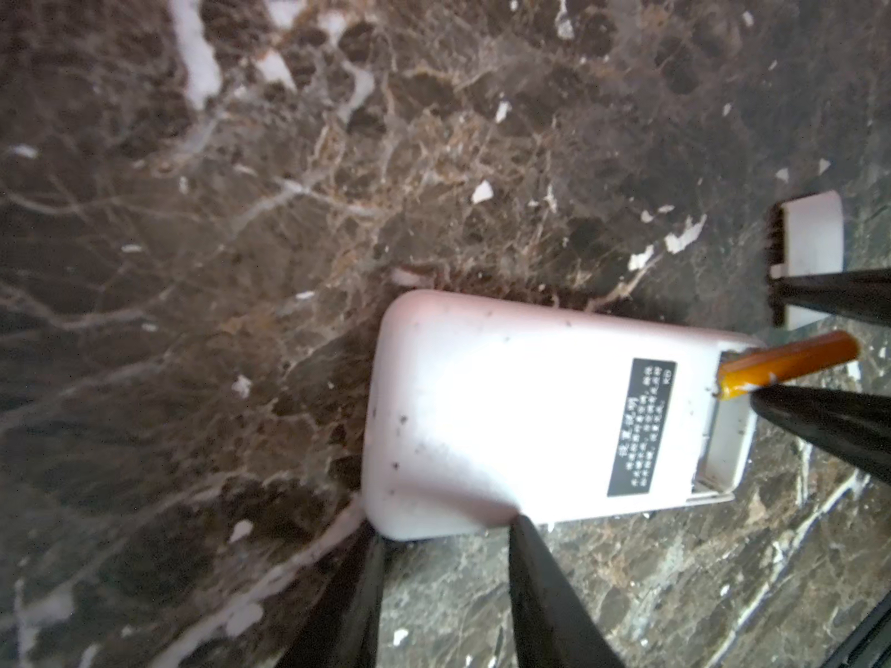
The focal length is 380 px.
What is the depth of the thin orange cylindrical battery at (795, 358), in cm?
12.4
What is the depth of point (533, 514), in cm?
9.4
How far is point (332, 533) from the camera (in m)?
0.093
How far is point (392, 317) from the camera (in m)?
0.080
